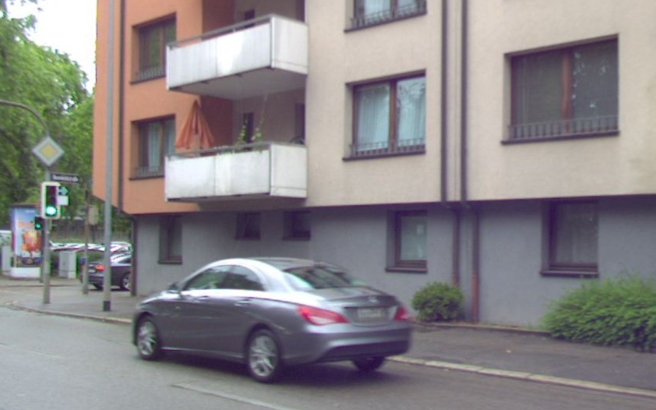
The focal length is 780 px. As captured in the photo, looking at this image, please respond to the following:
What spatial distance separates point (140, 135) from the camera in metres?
24.2

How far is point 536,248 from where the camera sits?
13.9 metres

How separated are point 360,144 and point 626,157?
669cm

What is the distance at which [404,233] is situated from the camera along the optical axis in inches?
666

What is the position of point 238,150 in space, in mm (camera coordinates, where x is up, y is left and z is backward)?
(1460, 2348, -22047)

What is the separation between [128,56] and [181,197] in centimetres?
617

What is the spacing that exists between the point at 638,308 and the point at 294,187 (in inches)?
353

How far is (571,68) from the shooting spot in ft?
43.9

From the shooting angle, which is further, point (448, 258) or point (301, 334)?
point (448, 258)

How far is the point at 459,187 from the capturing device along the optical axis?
48.6 ft

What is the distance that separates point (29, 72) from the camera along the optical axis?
130ft

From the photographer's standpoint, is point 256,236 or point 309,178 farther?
point 256,236

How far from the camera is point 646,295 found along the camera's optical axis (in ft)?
36.5

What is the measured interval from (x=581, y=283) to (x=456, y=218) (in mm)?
2991

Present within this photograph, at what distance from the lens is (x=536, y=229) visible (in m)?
13.9

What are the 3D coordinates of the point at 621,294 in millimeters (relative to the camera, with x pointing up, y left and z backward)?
(-1314, -4450, -11264)

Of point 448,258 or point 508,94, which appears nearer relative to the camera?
point 508,94

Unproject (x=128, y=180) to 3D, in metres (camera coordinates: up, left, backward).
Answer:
(0.67, 5.67, -24.04)

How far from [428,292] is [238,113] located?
9037 mm

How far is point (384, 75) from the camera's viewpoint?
647 inches

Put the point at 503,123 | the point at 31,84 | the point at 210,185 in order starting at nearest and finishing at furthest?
1. the point at 503,123
2. the point at 210,185
3. the point at 31,84

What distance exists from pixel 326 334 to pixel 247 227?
12.9 metres

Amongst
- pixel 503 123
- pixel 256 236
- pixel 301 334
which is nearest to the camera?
pixel 301 334
